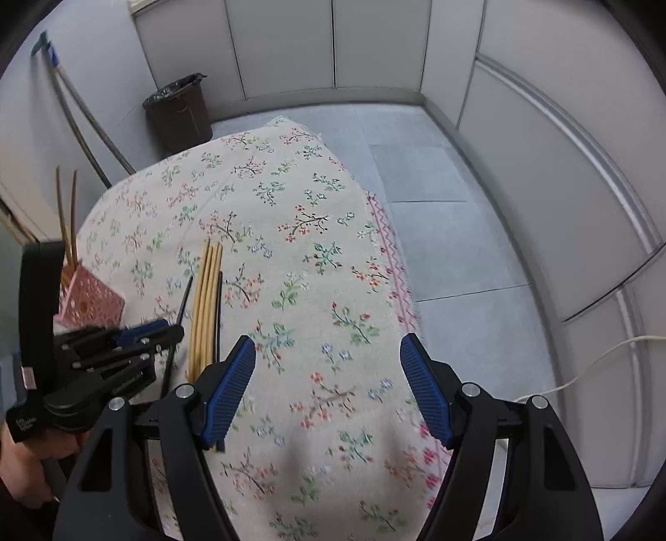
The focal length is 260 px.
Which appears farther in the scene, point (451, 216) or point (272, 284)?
point (451, 216)

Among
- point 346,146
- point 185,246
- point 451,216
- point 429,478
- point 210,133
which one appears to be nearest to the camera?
point 429,478

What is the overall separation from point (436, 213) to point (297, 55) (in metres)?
0.860

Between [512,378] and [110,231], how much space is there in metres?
0.879

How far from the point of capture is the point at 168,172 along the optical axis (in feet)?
1.234

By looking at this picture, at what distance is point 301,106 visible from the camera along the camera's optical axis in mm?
1003

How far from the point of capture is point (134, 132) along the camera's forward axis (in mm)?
670

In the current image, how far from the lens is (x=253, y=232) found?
1.007ft

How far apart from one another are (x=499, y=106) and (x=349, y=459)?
0.843 m

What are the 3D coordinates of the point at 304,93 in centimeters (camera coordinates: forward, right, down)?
(93.9, -10.7, -82.0)

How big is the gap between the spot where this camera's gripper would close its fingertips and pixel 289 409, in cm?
12.6

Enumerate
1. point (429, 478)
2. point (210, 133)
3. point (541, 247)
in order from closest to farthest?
point (429, 478) → point (541, 247) → point (210, 133)

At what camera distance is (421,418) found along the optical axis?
0.195 m

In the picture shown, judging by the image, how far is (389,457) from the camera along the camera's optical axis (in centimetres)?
18.3

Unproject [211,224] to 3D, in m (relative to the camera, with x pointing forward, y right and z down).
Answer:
(0.319, -0.159, -0.068)

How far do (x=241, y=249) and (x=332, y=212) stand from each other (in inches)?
4.84

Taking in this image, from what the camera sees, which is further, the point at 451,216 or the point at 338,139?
the point at 338,139

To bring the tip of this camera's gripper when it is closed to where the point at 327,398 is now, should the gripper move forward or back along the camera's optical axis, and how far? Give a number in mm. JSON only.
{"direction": "forward", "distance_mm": 87}

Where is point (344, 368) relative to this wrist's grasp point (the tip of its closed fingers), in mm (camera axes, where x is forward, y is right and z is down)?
(99, 14, 50)

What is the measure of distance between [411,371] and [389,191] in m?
0.688

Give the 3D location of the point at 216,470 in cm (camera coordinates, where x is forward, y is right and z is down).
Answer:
(17.8, -10.9, 19.1)

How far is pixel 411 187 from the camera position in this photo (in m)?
0.715

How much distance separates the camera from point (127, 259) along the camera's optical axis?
30.0 centimetres

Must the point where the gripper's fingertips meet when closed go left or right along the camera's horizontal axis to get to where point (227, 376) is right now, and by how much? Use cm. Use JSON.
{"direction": "left", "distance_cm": 3.8}

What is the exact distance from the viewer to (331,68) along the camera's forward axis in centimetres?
83.4

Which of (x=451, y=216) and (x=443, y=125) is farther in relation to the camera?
(x=443, y=125)

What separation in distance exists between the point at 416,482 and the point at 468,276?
0.518 m
